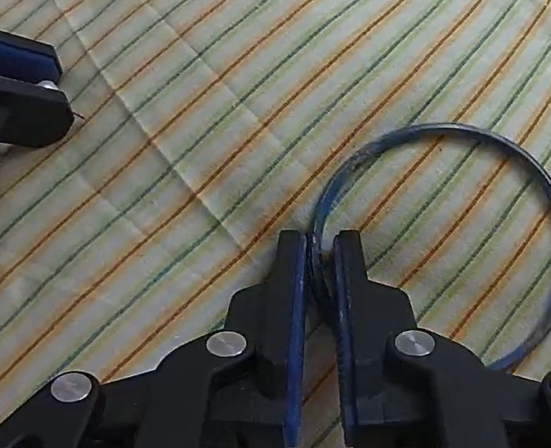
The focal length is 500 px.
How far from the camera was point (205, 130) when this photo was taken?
0.424 feet

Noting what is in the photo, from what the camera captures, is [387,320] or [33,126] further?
[33,126]

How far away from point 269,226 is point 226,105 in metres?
0.035

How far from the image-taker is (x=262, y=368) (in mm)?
81

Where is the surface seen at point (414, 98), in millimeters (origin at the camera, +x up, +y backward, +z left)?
(34, -132, -38)

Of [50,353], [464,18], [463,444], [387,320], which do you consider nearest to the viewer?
[463,444]

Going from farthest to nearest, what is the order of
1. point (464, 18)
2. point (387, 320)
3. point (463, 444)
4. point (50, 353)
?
1. point (464, 18)
2. point (50, 353)
3. point (387, 320)
4. point (463, 444)

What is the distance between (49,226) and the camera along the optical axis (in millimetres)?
123

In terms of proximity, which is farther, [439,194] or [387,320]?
[439,194]

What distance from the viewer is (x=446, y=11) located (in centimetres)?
13.9

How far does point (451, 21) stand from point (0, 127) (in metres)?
0.131

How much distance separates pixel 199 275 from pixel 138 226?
0.78 inches

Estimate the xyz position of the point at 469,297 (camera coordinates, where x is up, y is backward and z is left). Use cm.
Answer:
(-2.0, -11.8, -4.7)

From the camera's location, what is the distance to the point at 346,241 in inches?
4.55

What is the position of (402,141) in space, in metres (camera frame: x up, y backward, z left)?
(0.021, -0.128, -0.033)

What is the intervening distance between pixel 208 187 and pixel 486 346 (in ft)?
0.261

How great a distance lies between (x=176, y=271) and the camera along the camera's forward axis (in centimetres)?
12.0

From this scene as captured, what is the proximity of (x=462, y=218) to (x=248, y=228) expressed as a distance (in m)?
0.054

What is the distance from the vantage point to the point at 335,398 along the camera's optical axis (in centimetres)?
11.3

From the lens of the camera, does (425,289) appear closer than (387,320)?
No

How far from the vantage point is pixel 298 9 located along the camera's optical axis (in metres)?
0.138

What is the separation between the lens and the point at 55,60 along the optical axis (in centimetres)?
12.9

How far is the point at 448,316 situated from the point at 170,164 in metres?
0.079
